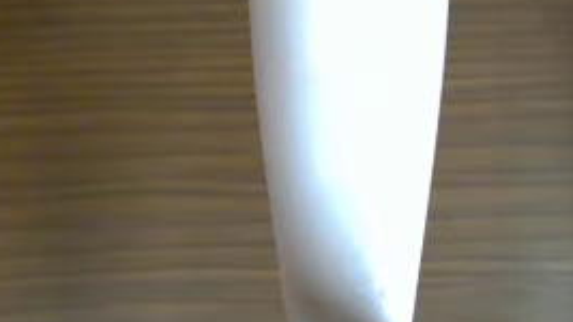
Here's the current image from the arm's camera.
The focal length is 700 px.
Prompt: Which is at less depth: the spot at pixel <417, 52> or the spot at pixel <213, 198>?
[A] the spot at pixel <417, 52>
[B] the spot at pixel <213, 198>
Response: [A] the spot at pixel <417, 52>

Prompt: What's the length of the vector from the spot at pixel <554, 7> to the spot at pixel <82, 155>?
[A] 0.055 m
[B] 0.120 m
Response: [B] 0.120 m

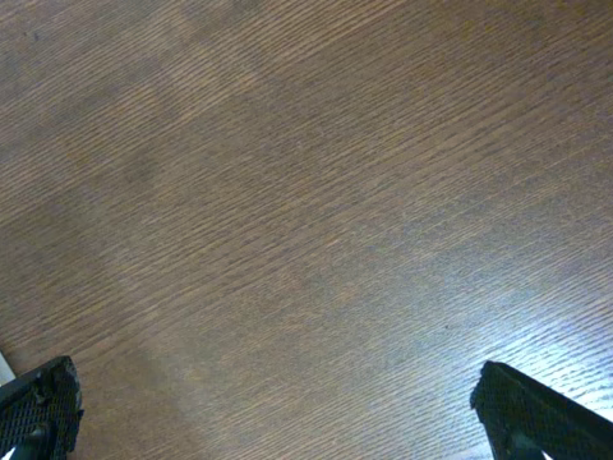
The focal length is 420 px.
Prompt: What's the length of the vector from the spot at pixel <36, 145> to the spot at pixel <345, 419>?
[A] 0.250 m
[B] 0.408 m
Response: [A] 0.250 m

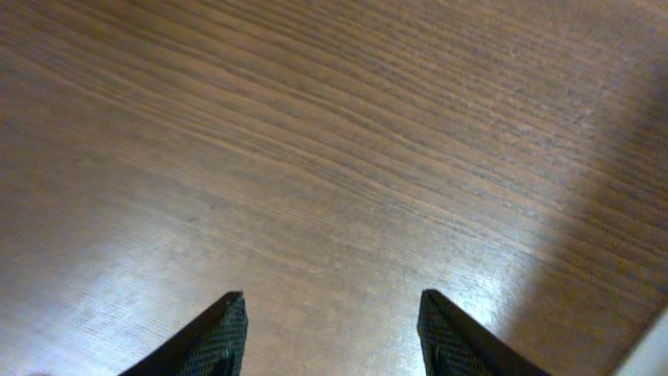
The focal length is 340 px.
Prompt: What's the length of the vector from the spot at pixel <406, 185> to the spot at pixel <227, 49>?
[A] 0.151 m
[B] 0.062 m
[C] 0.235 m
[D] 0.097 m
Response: [D] 0.097 m

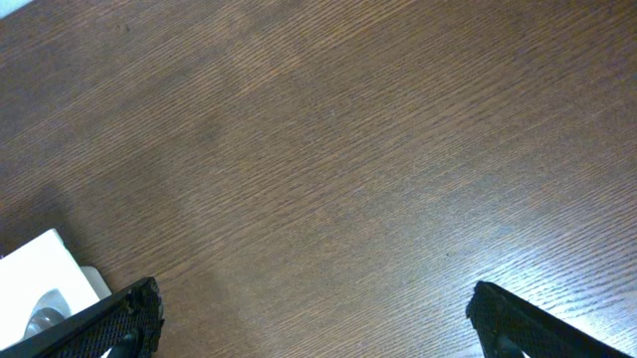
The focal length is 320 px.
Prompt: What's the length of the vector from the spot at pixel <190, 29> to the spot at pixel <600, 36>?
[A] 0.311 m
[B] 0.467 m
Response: [A] 0.311 m

